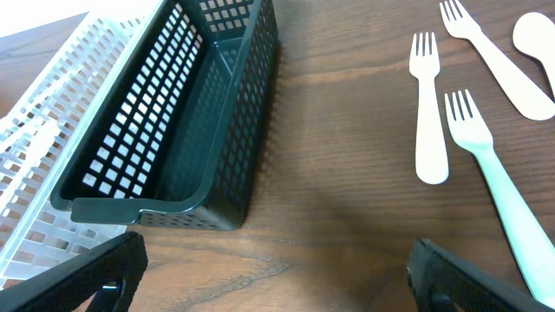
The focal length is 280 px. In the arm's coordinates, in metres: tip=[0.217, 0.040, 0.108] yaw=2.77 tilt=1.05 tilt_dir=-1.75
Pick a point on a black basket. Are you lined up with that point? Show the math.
Black basket: pixel (159, 172)
Where the gripper would land if it went straight down: (330, 300)
Gap right in the picture ≈ -0.161 m
Gap up in the picture ≈ 0.121 m
Picture right, in the arm's axes = (cos(yaw), sin(yaw)) = (cos(2.77), sin(2.77)) = (-0.932, 0.363)
Picture up, in the arm's axes = (-sin(yaw), cos(yaw)) = (-0.363, -0.932)
Move = gap right × picture right + gap up × picture up = -0.161 × (-0.932, 0.363) + 0.121 × (-0.363, -0.932) = (0.106, -0.171) m
Target = tip + move = (0.217, 0.040) + (0.106, -0.171) = (0.323, -0.131) m
Distance to move = √(0.106² + (-0.171)²) = 0.201 m
Lined up (within 0.02 m)? 0.201 ≥ 0.02, so no
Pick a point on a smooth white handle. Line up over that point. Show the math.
Smooth white handle: pixel (432, 165)
Where the gripper would land if it went straight down: (330, 300)
Gap right in the picture ≈ 0.089 m
Gap up in the picture ≈ 0.092 m
Picture right, in the arm's axes = (cos(yaw), sin(yaw)) = (cos(2.77), sin(2.77)) = (-0.932, 0.363)
Picture up, in the arm's axes = (-sin(yaw), cos(yaw)) = (-0.363, -0.932)
Move = gap right × picture right + gap up × picture up = 0.089 × (-0.932, 0.363) + 0.092 × (-0.363, -0.932) = (-0.116, -0.053) m
Target = tip + move = (0.217, 0.040) + (-0.116, -0.053) = (0.101, -0.013) m
Distance to move = √((-0.116)² + (-0.053)²) = 0.128 m
Lined up to begin with (within 0.02 m)? 0.128 ≥ 0.02, so no
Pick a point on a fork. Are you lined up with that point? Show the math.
Fork: pixel (532, 103)
Where the gripper would land if it went straight down: (330, 300)
Gap right in the picture ≈ 0.173 m
Gap up in the picture ≈ 0.133 m
Picture right, in the arm's axes = (cos(yaw), sin(yaw)) = (cos(2.77), sin(2.77)) = (-0.932, 0.363)
Picture up, in the arm's axes = (-sin(yaw), cos(yaw)) = (-0.363, -0.932)
Move = gap right × picture right + gap up × picture up = 0.173 × (-0.932, 0.363) + 0.133 × (-0.363, -0.932) = (-0.210, -0.061) m
Target = tip + move = (0.217, 0.040) + (-0.210, -0.061) = (0.007, -0.021) m
Distance to move = √((-0.210)² + (-0.061)²) = 0.219 m
Lined up (within 0.02 m)? 0.219 ≥ 0.02, so no
